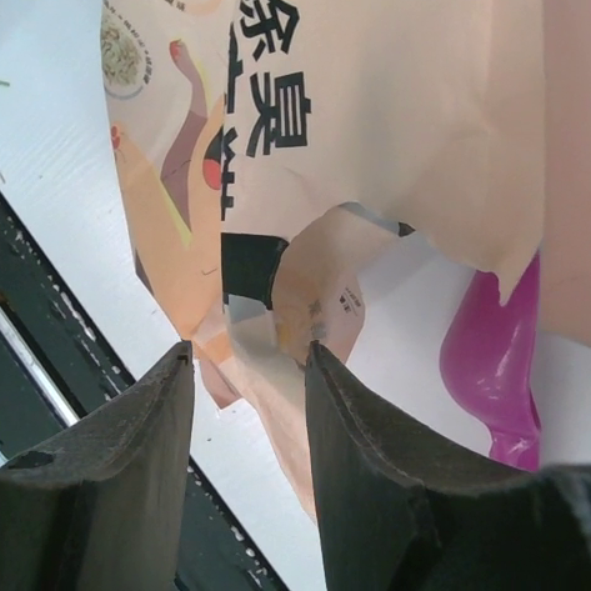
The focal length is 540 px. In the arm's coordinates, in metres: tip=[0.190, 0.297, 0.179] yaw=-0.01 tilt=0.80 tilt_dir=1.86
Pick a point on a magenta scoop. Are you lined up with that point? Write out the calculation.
Magenta scoop: at (487, 344)
Going straight down, the gripper lands at: (265, 339)
Offset right in the image ≈ 0.077 m
Offset up in the image ≈ -0.022 m
Image right, in the arm's axes = (cos(yaw), sin(yaw)) = (cos(-0.01), sin(-0.01)) = (1.000, -0.010)
Image up, in the arm's axes = (-sin(yaw), cos(yaw)) = (0.010, 1.000)
Move = offset right × image right + offset up × image up = 0.077 × (1.000, -0.010) + (-0.022) × (0.010, 1.000) = (0.077, -0.023) m
Goal = tip + move = (0.190, 0.297) + (0.077, -0.023) = (0.267, 0.274) m
Distance to move = √(0.077² + (-0.023)²) = 0.080 m
Lined up (within 0.02 m)? 0.080 ≥ 0.02, so no
